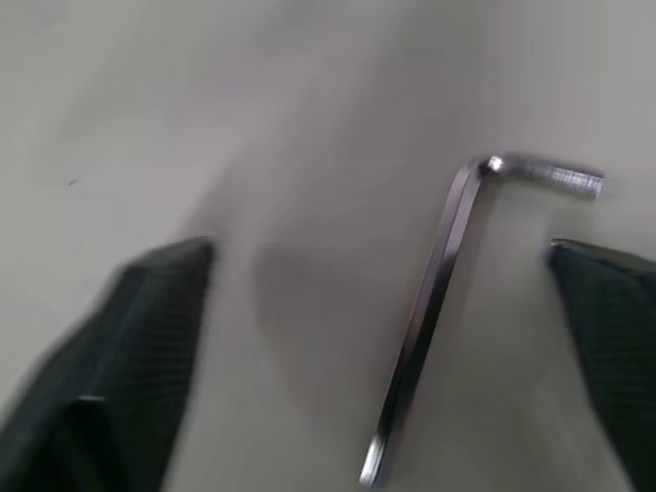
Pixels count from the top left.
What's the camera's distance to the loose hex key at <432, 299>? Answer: Estimated at 9.9 centimetres.
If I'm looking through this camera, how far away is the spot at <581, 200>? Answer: That's 9.9 centimetres.
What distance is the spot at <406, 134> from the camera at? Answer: 10.6 centimetres from the camera.
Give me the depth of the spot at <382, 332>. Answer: The depth is 9.9 centimetres.
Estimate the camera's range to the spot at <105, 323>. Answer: Looks like 6.6 centimetres.
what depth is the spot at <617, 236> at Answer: Looks like 9.7 centimetres.
